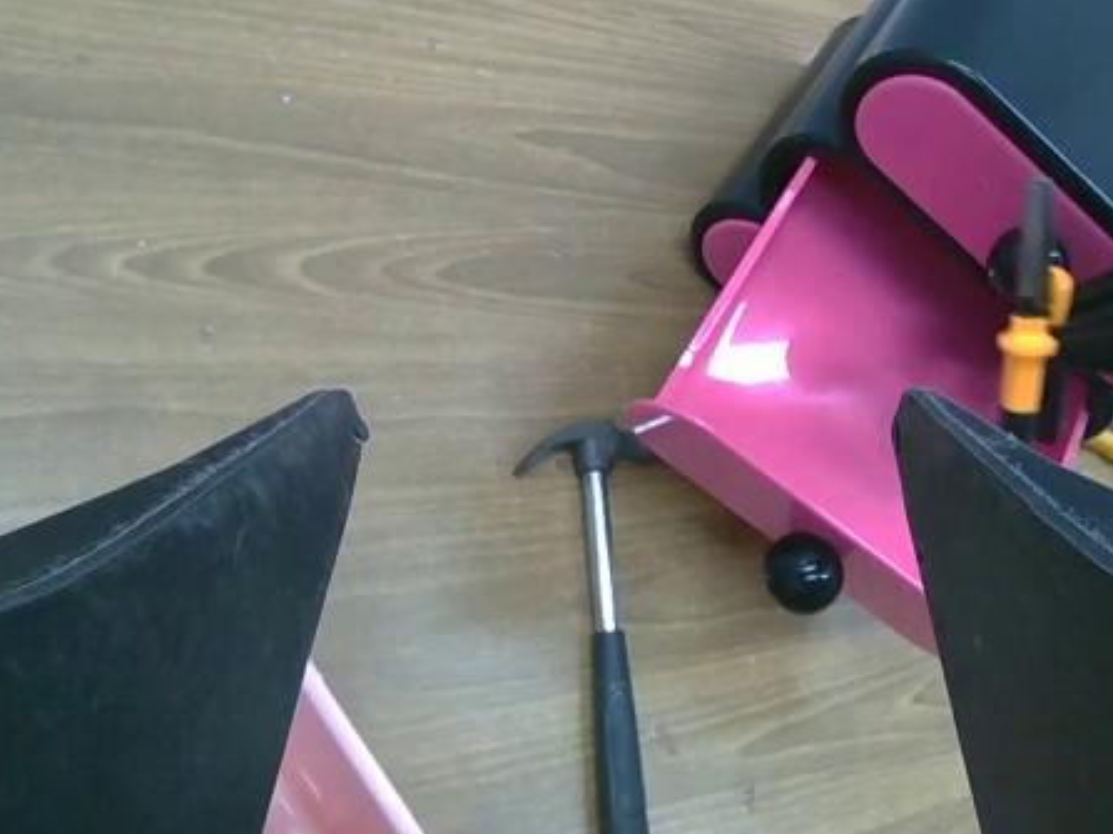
In a left-to-right mirrored copy of this picture, which half holds the black knob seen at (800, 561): left or right?
Answer: left
Measuring sideways from the black knob, which edge of the frame, right or left, could a ruler reach in the shortest distance?
Answer: right
